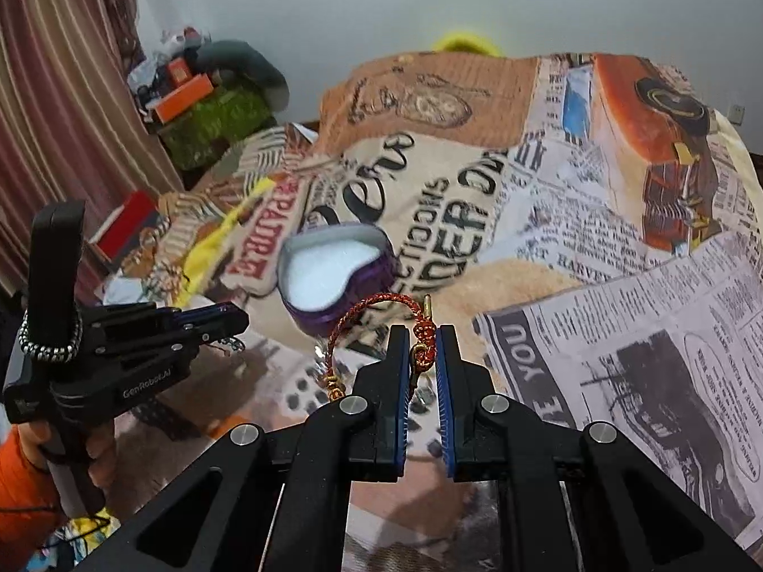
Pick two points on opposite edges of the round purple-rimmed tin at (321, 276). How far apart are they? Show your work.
Actual size ~ 10.1 cm
Edge pixels: (285, 305), (381, 229)
Size in the image = sqrt((381 - 285)**2 + (305 - 229)**2) = 122 px
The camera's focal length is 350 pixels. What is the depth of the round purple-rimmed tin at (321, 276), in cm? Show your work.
Distance from the camera = focal length * actual size / size in the image = 350 * 10.1 / 122 = 29.0 cm
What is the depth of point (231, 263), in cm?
32.7
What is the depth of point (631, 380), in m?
0.186
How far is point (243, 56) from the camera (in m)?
1.280
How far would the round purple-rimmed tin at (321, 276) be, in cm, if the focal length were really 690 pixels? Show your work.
Distance from the camera = focal length * actual size / size in the image = 690 * 10.1 / 122 = 57.1 cm
